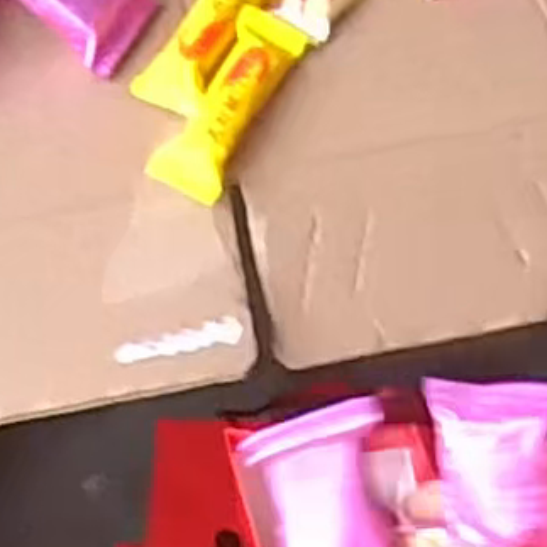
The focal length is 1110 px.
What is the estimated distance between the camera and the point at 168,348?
1.287ft

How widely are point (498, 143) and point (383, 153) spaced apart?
0.04 m

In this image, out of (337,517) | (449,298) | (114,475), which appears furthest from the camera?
(114,475)

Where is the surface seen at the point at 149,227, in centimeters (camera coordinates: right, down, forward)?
(-4.5, -1.7, 40.7)

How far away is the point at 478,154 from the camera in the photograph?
42.9 cm

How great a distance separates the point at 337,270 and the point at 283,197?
0.03 meters

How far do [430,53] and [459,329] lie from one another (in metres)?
0.11

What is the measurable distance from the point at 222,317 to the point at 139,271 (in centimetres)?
3.4

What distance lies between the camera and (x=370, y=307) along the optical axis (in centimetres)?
41.9

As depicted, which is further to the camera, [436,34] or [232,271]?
[436,34]

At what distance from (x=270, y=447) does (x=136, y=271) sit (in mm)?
80

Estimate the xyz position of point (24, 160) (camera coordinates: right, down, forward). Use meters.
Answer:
(-0.093, -0.042, 0.417)

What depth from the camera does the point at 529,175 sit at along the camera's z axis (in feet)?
1.41

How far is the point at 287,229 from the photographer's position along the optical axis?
1.365 feet

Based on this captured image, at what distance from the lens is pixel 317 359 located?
41.5cm

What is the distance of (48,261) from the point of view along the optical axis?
0.40m

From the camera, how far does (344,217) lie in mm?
421

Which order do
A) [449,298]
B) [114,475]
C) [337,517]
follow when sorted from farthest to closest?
1. [114,475]
2. [449,298]
3. [337,517]

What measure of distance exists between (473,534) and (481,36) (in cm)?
20.1

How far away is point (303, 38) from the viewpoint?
441mm

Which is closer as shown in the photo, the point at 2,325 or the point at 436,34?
the point at 2,325

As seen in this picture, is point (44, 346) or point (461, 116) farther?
point (461, 116)

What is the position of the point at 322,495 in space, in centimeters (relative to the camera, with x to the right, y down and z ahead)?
(1.7, 7.7, 38.4)
